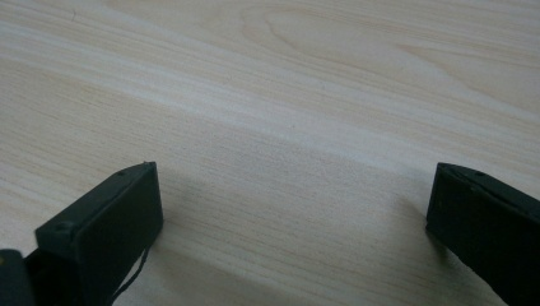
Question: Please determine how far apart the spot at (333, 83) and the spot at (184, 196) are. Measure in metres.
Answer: 0.082 metres

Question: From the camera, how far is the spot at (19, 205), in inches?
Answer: 4.0 inches

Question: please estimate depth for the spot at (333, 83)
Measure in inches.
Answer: 5.1 inches

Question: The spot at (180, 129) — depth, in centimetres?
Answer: 11.7 centimetres

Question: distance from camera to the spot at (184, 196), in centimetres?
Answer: 10.4 centimetres

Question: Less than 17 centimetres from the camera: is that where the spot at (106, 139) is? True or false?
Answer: True

